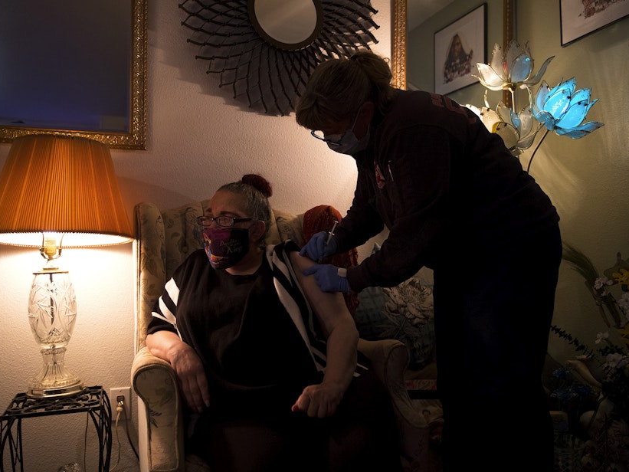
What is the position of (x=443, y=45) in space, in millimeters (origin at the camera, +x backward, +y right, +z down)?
(-2618, 598, -885)

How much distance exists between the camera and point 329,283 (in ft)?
4.91

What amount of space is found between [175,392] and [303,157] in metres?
1.26

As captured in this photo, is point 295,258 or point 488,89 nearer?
point 295,258

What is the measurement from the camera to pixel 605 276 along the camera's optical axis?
210 centimetres

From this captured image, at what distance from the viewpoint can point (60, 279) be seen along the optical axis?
5.87 feet

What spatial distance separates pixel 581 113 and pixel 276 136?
1.16 metres

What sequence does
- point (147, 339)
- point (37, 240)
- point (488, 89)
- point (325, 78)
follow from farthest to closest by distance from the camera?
point (488, 89) > point (37, 240) > point (147, 339) > point (325, 78)

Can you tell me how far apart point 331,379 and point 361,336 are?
613mm

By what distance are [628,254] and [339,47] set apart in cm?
141

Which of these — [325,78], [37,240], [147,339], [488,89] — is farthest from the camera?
[488,89]

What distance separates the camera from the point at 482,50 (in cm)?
263

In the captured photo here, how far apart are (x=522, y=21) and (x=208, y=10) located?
4.73 feet

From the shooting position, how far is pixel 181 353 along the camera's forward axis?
1.45 m

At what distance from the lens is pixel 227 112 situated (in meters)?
2.27

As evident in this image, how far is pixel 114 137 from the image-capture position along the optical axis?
209 cm

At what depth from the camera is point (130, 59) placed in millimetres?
2126

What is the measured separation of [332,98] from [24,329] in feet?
4.66

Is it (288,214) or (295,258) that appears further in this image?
(288,214)

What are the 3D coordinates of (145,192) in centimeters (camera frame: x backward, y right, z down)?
(-215, -64, -16)

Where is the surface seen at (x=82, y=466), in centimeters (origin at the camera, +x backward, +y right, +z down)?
(-201, -82, 81)

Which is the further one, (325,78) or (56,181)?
(56,181)

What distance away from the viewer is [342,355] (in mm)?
1450
